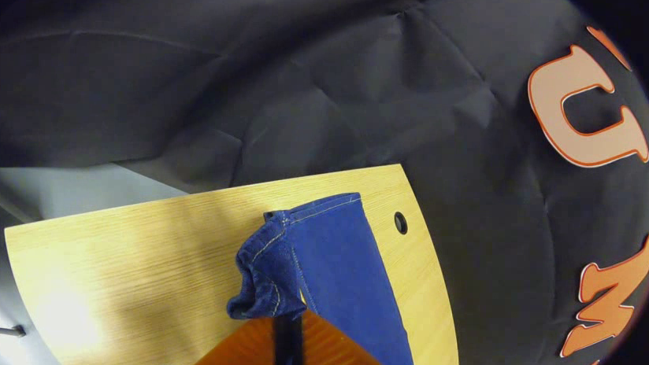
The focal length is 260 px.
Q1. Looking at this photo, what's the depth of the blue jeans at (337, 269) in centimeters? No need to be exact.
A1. about 35 cm

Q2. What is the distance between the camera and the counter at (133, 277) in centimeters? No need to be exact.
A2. about 17 cm

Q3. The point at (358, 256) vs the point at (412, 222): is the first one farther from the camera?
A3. no

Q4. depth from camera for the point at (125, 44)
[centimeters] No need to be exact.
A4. about 31 cm

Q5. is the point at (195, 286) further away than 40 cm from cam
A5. no

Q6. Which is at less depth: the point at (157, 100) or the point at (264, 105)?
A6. the point at (157, 100)

